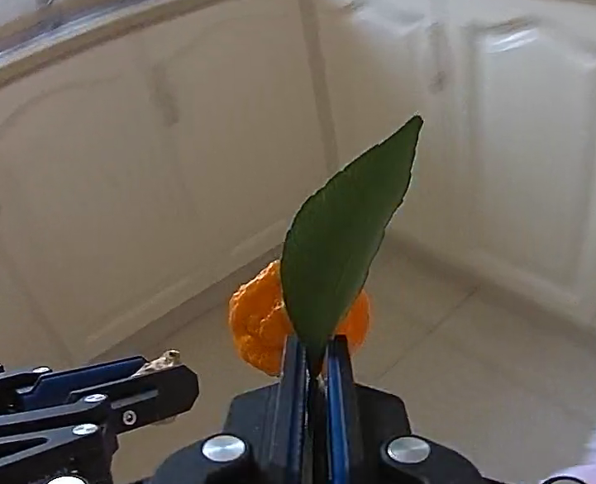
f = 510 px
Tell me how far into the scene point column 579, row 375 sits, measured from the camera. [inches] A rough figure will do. 38 in.
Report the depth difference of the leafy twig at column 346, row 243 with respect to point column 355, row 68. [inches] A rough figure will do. -40 in.
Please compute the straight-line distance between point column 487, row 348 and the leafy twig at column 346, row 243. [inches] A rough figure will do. 42 in.
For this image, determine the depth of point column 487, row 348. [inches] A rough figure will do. 43 in.
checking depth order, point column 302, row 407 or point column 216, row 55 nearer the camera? Point column 302, row 407.
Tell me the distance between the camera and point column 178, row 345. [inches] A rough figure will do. 50 in.
